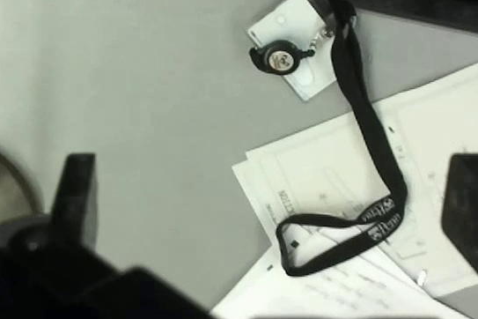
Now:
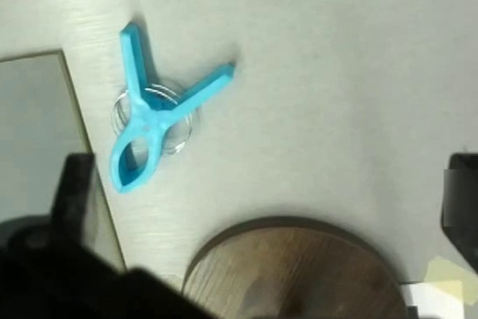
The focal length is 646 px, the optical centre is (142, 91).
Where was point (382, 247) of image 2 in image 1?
[32, 181]
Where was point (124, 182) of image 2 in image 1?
out of view
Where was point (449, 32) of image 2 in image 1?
[110, 39]
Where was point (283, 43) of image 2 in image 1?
[1, 8]
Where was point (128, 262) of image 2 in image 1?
out of view
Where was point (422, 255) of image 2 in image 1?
hidden
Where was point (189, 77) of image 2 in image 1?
out of view
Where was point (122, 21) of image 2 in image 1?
out of view
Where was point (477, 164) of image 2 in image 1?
on the gripper
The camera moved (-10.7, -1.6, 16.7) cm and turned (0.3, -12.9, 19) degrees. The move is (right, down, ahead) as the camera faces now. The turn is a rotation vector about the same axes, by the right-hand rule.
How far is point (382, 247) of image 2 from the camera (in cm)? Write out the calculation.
Match in image 1: (32, 181)
Lens distortion: small
Without the rotation = (32, 181) rotated by (-0.3, 12.9, -19) degrees = (211, 191)
Disparity in x = 211 - 382 = -171 px
Pixels from centre = 211 - 142 = 69 px
Depth = (focal length × move right - pixels from centre × move ahead) / disparity = (646 × (-10.7) - 69 × 16.7) / (-171) = (-6912.2 - 1152.3) / (-171) = -8064.5 / (-171) = 47.2 cm
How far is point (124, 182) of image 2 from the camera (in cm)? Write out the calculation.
Match in image 1: out of view, so can't triangulate
Estimated depth ≈ 47.3 cm
